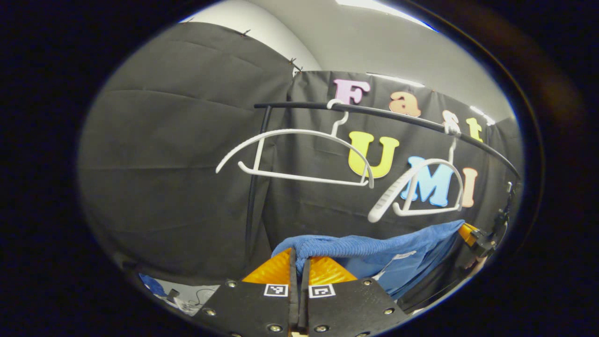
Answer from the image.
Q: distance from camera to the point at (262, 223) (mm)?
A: 1151 millimeters.
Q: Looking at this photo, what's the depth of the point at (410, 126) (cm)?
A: 82.7 centimeters.
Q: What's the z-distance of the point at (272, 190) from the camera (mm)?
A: 1141 millimeters.
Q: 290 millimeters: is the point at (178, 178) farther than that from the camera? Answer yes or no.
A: Yes.
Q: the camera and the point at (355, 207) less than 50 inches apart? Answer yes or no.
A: Yes.
